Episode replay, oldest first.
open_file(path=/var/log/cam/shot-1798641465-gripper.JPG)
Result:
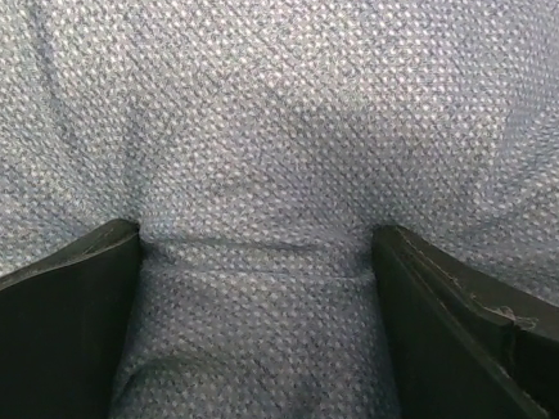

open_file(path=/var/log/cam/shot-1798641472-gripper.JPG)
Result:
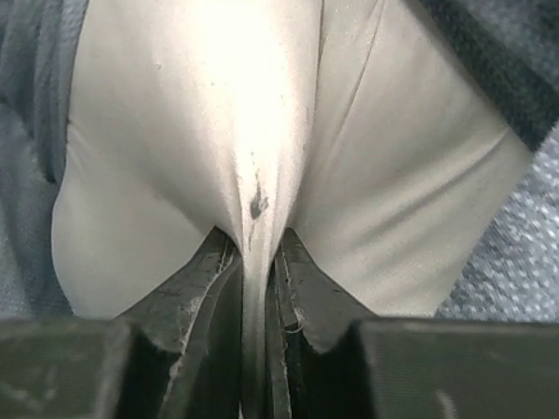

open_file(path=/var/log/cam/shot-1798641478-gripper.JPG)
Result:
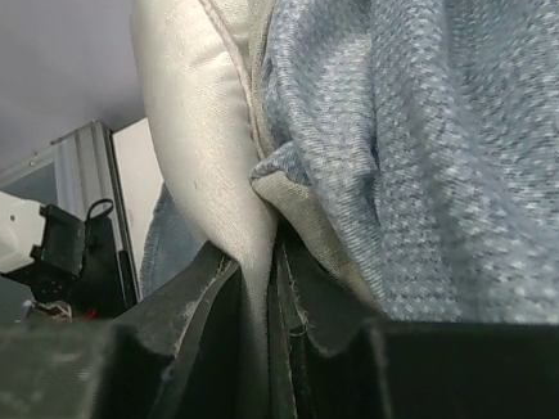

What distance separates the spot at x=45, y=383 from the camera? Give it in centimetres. 3.0 centimetres
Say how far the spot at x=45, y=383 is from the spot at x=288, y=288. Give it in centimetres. 6.7 centimetres
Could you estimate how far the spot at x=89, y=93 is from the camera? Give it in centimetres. 72.7 centimetres
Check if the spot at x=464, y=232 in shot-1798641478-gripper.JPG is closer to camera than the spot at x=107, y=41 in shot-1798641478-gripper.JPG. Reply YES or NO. YES
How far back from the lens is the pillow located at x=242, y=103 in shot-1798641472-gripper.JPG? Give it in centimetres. 12.3 centimetres
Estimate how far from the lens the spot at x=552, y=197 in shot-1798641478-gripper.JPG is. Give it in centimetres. 9.7 centimetres
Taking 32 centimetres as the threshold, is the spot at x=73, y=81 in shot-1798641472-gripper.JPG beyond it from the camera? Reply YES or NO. NO
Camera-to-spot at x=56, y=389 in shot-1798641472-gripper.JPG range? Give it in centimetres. 3.2 centimetres
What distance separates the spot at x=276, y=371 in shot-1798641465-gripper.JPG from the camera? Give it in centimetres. 11.6 centimetres
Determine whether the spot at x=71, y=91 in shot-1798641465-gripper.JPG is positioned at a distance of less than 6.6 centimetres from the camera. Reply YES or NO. NO
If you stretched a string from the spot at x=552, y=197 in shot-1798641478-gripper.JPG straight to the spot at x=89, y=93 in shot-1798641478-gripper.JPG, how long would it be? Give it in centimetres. 73.6 centimetres
